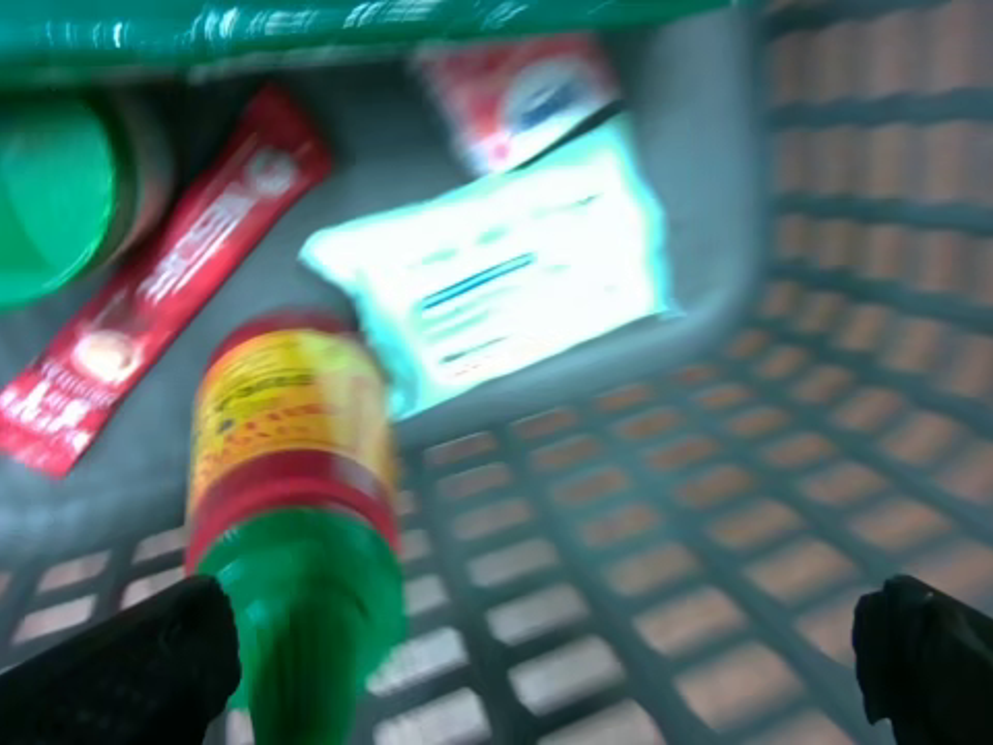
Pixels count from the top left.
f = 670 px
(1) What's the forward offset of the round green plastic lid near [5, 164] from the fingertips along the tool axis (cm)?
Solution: Looks like 7.6 cm.
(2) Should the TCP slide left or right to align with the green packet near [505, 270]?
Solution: left
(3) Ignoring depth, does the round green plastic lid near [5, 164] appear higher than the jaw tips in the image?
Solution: Yes.
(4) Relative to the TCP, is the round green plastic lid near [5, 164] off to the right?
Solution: no
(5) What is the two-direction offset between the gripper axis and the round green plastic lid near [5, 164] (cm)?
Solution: It's 11.7 cm left and 5.0 cm up in the gripper's frame.
